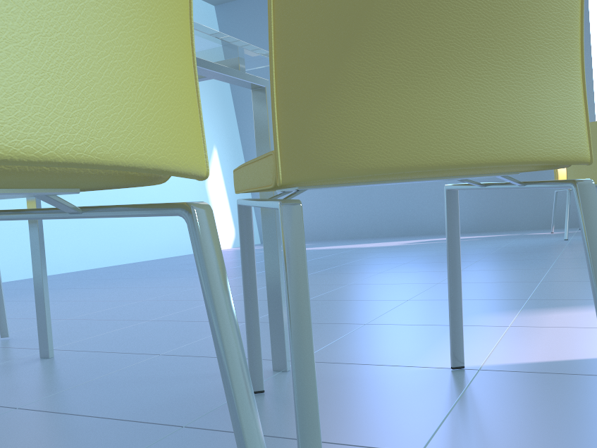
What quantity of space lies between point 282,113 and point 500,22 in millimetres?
250

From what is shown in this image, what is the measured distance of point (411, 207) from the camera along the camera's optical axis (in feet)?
18.7

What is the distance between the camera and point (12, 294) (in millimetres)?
3028

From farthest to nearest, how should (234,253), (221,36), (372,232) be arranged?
(372,232)
(234,253)
(221,36)

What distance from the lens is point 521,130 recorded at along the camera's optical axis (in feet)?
2.22

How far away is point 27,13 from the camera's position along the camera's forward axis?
30 cm

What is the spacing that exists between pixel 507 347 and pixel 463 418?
429mm

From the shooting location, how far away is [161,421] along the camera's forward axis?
94 centimetres

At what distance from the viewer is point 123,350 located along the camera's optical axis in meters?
1.49

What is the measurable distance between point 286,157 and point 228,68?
46cm

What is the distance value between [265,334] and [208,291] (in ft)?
3.80

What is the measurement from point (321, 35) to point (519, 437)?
0.54 m

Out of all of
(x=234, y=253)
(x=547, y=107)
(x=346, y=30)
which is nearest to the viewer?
(x=346, y=30)

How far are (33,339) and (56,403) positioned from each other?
724 mm

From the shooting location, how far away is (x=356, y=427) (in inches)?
33.7

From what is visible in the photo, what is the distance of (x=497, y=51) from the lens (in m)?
0.67

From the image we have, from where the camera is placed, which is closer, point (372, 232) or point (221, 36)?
point (221, 36)

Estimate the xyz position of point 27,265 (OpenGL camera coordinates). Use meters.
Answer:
(-1.74, -0.27, -4.00)

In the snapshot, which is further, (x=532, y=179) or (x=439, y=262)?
(x=532, y=179)

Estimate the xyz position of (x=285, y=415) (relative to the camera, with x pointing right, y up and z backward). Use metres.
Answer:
(-0.02, -0.29, -0.93)

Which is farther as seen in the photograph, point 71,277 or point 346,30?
point 71,277

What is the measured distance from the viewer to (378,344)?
1.36 meters

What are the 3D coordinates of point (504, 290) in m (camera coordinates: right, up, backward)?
(0.66, -0.21, -2.01)
